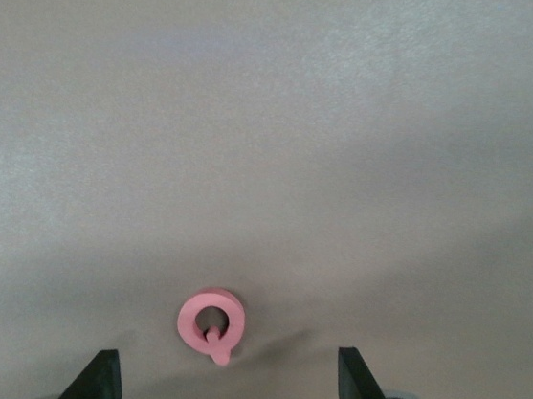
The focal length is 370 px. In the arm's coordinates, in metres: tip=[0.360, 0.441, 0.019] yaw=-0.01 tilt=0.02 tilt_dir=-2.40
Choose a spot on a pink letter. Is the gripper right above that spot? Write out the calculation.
Pink letter: pixel (211, 322)
Going straight down, the gripper lands at: (232, 335)
Error right in the picture ≈ -0.011 m
Error up in the picture ≈ 0.005 m
Picture right, in the arm's axes = (cos(yaw), sin(yaw)) = (cos(-0.01), sin(-0.01)) = (1.000, -0.010)
Picture up, in the arm's axes = (-sin(yaw), cos(yaw)) = (0.010, 1.000)
Move = error right × picture right + error up × picture up = -0.011 × (1.000, -0.010) + 0.005 × (0.010, 1.000) = (-0.011, 0.005) m
Target = tip + move = (0.360, 0.441) + (-0.011, 0.005) = (0.349, 0.446) m
Distance to move = √((-0.011)² + 0.005²) = 0.012 m
Lined up (within 0.02 m)? 0.012 < 0.02, so yes
